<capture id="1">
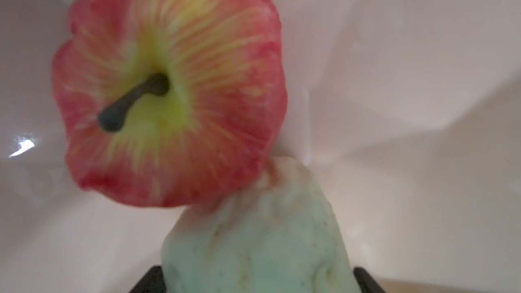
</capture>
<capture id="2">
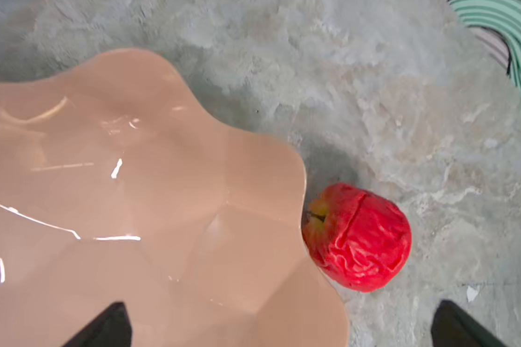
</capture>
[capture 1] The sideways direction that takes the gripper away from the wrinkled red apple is right.
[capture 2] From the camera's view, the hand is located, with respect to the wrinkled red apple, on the left.
